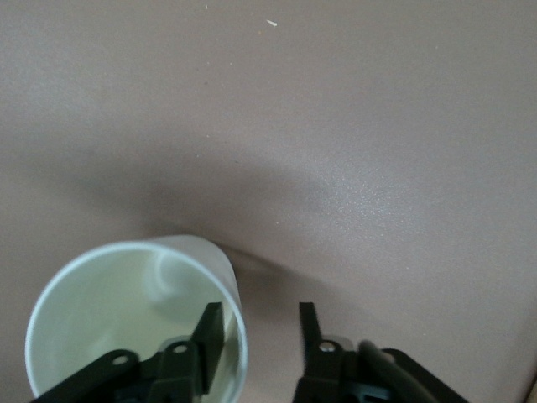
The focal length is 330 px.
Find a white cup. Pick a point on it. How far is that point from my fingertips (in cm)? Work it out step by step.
Where the fingertips would meet: pixel (249, 321), depth ≈ 16.4 cm
White cup: pixel (131, 295), depth ≈ 17.2 cm
Forward = object depth − fingertip depth = 17.2 − 16.4 = 0.8 cm
Right of the fingertips ≈ -6.3 cm
Down from the fingertips ≈ -1.0 cm
Total distance = √(forward² + right² + down²) = √(0.8² + (-6.3)² + (-1.0)²) = 6.4 cm
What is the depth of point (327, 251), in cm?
18.8
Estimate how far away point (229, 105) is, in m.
0.186
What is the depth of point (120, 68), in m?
0.184
